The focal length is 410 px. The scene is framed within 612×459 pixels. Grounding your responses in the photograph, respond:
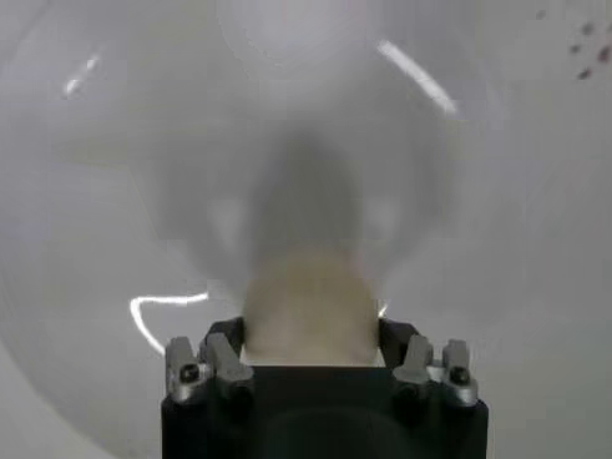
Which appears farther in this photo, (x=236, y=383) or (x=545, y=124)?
(x=545, y=124)

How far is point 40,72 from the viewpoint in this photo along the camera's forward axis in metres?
0.222

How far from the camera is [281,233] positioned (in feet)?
0.856

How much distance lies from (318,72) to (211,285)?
5.86 inches

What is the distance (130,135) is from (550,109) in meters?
0.274

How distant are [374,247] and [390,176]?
0.154 feet

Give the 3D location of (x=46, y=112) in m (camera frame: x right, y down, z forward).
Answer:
(-0.149, -0.067, 0.228)

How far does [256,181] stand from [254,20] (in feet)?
0.315

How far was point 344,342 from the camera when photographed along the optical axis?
22.4 cm

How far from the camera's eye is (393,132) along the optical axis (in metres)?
0.262

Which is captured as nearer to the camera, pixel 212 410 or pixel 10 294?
pixel 212 410

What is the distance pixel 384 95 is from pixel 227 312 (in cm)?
17.0

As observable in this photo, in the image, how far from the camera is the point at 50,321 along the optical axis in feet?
0.789

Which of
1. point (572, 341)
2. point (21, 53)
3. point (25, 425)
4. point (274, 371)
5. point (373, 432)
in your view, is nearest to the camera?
point (373, 432)

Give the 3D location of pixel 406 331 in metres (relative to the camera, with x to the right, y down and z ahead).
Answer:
(0.051, 0.052, 0.210)

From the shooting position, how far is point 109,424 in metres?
0.249

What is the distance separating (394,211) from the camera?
0.879 feet

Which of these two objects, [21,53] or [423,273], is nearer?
[21,53]

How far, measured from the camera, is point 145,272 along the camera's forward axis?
0.827 ft

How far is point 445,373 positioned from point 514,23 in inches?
9.27

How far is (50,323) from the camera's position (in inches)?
9.47

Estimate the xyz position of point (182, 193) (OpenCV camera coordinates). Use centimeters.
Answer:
(-7.7, -2.2, 25.1)

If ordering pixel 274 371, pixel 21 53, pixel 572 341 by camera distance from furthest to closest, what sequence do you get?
pixel 572 341
pixel 21 53
pixel 274 371
